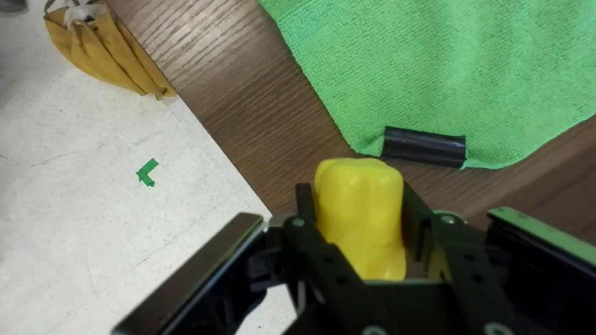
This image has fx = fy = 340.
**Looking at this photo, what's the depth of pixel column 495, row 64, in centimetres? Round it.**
20 cm

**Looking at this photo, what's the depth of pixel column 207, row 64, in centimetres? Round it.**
21 cm

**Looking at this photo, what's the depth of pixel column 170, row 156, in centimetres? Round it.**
89 cm

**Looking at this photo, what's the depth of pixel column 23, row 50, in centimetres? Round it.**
84 cm

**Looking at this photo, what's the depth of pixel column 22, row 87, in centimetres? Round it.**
86 cm

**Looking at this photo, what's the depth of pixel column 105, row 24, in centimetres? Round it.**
70 cm

